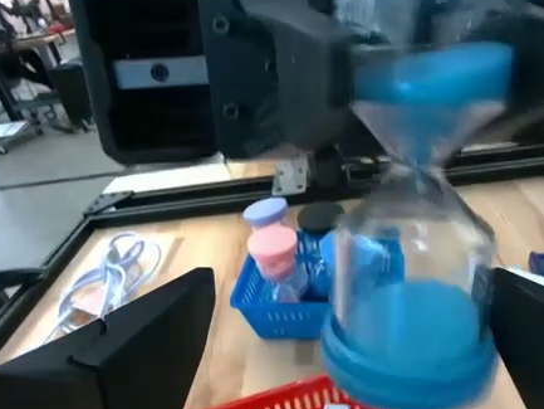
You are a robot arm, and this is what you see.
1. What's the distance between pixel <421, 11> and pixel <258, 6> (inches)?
Straight line: 1.6 in.
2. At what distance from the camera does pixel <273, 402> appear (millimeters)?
That's 277 mm.
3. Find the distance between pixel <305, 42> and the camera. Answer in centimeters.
The depth is 8.3 cm.
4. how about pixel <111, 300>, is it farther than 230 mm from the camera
yes
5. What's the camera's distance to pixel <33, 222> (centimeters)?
It's about 257.7 cm away.
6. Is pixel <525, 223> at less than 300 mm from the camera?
no
